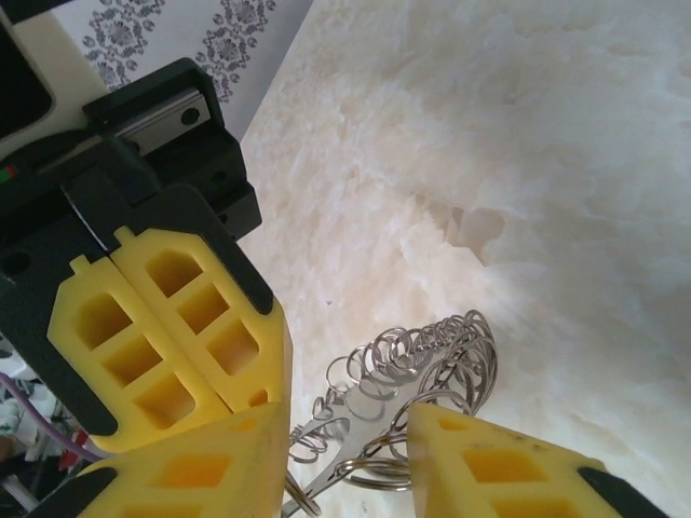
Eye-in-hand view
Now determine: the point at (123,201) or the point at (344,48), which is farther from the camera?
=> The farther one is the point at (344,48).
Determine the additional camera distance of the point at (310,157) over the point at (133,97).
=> About 31.8 centimeters further away.
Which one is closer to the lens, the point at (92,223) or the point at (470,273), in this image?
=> The point at (92,223), by the look of it.
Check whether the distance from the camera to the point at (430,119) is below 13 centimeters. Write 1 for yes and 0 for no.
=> 0
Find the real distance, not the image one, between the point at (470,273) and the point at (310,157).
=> 26.1 centimeters
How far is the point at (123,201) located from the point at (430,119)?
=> It's about 23.8 centimeters.
